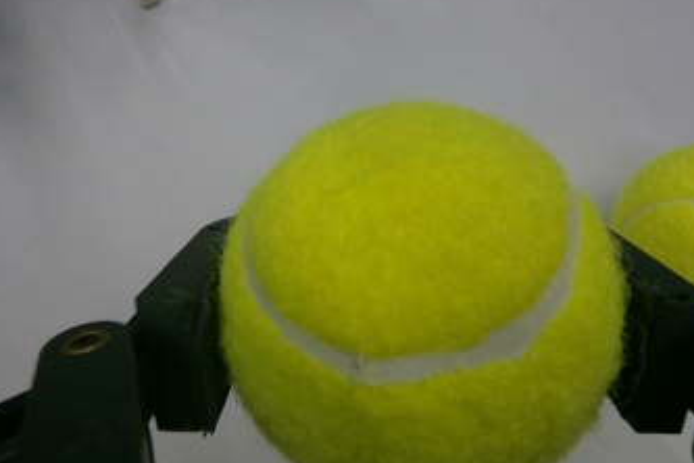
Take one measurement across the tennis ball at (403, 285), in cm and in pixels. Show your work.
True size ≈ 6.4 cm
Endpoints: (221, 285), (622, 285)
Apparent size = 622 - 221 = 401 px
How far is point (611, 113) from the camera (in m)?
0.23
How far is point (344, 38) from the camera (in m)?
0.24
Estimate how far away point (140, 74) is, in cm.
22.4
